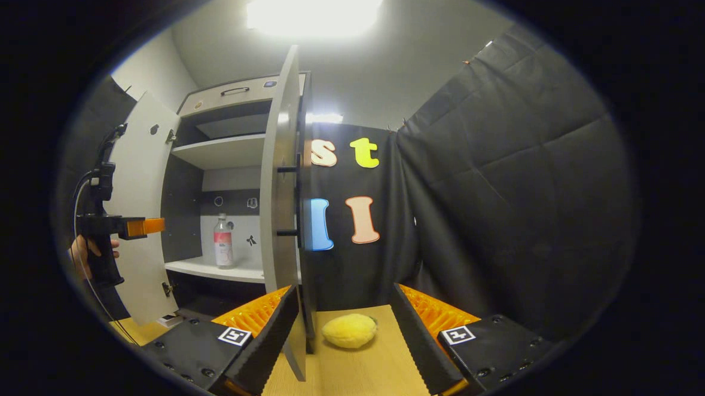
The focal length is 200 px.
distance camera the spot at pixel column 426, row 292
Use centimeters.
92.2 cm
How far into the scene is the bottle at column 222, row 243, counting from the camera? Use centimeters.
48.7 cm
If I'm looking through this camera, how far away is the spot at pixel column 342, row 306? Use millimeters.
920 mm
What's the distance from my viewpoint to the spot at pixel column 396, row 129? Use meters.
1.503 m
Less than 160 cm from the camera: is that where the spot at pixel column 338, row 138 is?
yes
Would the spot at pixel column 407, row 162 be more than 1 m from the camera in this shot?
yes
